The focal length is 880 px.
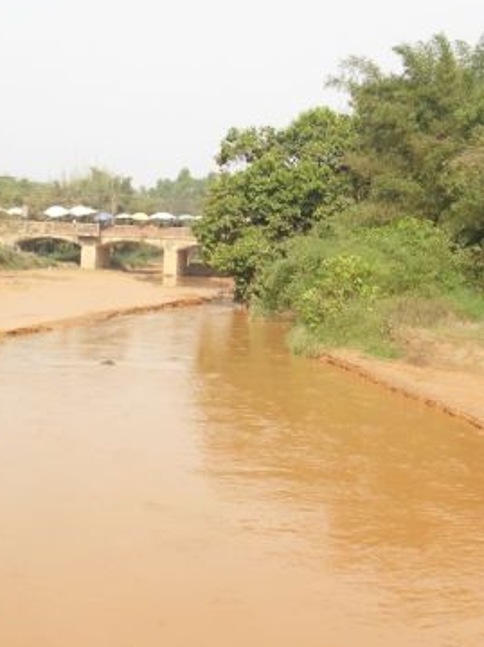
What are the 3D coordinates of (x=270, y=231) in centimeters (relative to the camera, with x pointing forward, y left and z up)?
(2677, -88, 280)

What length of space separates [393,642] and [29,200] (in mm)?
72198

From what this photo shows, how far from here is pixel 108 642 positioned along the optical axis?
5.34 m

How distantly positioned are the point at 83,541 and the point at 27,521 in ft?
2.22

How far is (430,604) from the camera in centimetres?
603

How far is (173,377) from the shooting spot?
15.8 metres

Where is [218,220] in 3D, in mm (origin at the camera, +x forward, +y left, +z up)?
(27726, 727, 3229)

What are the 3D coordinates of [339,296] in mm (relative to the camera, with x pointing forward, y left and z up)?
(18901, -2094, 584)

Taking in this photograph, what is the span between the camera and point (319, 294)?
63.9 feet

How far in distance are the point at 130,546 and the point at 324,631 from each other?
1968 mm

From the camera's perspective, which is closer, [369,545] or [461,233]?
[369,545]

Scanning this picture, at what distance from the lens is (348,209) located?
2478 centimetres

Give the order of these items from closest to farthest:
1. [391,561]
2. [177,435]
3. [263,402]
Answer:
[391,561] < [177,435] < [263,402]

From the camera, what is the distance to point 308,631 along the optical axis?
5569 millimetres

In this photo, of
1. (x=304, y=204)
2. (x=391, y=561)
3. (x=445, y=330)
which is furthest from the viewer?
(x=304, y=204)

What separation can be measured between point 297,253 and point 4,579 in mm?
17144

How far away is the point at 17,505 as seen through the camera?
7.90 meters

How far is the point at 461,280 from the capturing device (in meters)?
19.4

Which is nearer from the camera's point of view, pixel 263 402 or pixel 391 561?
pixel 391 561

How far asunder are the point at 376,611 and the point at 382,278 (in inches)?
518

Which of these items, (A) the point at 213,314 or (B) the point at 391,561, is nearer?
(B) the point at 391,561

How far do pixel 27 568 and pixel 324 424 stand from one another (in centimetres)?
598

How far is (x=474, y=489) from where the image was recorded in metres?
8.85
